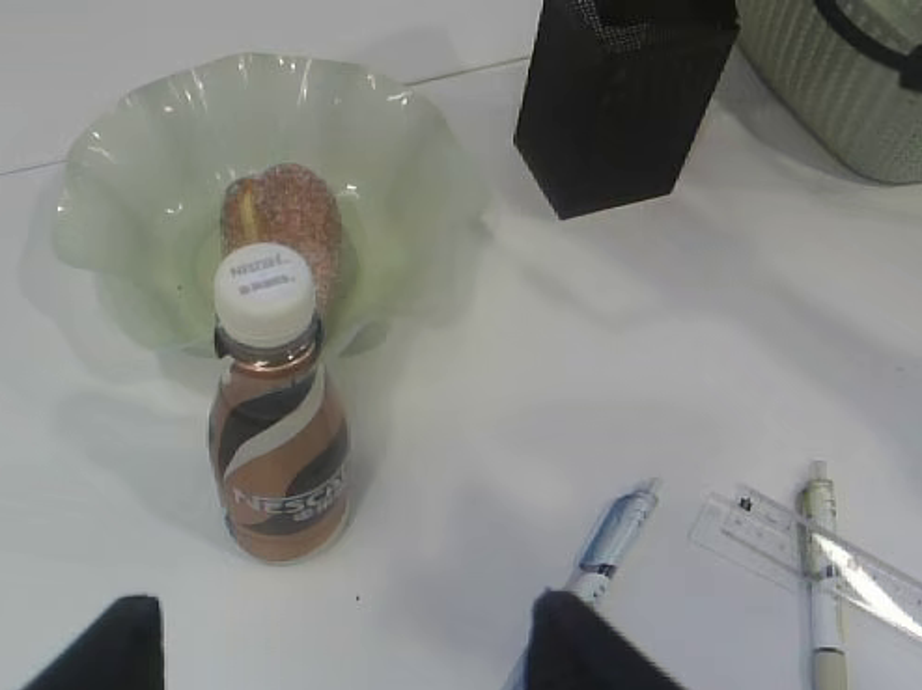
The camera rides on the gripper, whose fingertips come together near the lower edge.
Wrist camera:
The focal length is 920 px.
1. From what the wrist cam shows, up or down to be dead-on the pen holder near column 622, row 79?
In the gripper's camera frame, the direction toward the pen holder is up.
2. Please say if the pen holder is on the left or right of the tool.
To center on the pen holder, the arm must translate right.
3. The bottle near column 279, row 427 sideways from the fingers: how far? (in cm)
To line the gripper up with the bottle near column 279, row 427, it needs to move 2.1 cm left.
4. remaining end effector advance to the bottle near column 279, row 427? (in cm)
The forward distance from the fingertips along the gripper's axis to the bottle near column 279, row 427 is 20.1 cm.
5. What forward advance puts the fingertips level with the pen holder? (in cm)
In the gripper's forward direction, the gap from the tips to the pen holder measures 37.7 cm.
